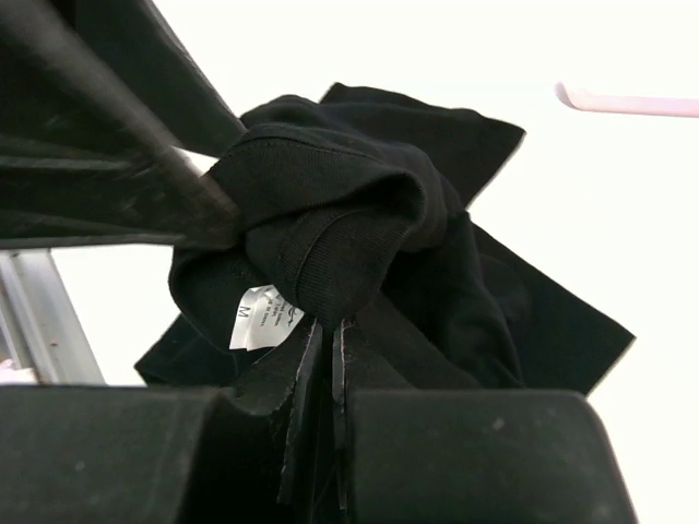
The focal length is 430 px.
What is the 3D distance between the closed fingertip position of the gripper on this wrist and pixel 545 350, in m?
0.203

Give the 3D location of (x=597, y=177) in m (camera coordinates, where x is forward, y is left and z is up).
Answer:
(0.343, -0.201, 0.074)

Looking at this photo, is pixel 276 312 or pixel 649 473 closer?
pixel 276 312

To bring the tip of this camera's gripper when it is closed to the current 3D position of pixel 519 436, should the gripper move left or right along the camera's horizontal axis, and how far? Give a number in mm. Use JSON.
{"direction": "right", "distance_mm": 19}

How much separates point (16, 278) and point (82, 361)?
10.0 centimetres

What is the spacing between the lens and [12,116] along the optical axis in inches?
3.79

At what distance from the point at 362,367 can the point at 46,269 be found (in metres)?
0.356

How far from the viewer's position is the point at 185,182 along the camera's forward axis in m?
0.117

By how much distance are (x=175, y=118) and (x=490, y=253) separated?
0.236 m

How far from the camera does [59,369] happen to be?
1.020 feet

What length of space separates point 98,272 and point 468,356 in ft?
0.933

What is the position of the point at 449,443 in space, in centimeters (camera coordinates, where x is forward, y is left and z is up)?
(3.2, -0.7, -1.3)

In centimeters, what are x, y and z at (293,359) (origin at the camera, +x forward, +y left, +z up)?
(9.3, 1.2, -2.0)

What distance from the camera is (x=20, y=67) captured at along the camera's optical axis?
9.0 cm

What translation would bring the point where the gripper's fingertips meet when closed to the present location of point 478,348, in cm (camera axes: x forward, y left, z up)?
(9.9, -8.1, -3.0)

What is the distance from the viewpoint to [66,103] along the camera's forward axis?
9.7cm

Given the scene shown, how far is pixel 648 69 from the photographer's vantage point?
0.382 m

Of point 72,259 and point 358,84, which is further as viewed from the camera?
point 358,84

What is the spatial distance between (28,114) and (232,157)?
55 mm

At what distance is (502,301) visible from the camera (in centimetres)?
27.3

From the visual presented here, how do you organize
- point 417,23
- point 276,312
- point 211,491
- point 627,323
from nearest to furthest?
point 211,491, point 276,312, point 627,323, point 417,23

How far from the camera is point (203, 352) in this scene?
0.288 meters

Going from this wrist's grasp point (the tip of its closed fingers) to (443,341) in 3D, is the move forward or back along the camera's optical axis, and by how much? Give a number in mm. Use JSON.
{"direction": "forward", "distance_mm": 100}

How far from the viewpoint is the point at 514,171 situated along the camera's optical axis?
1.146 feet

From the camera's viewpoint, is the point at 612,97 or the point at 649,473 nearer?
the point at 649,473

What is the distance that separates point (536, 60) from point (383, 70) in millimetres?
142

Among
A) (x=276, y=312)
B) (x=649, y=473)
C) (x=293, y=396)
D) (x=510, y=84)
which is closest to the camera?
(x=293, y=396)
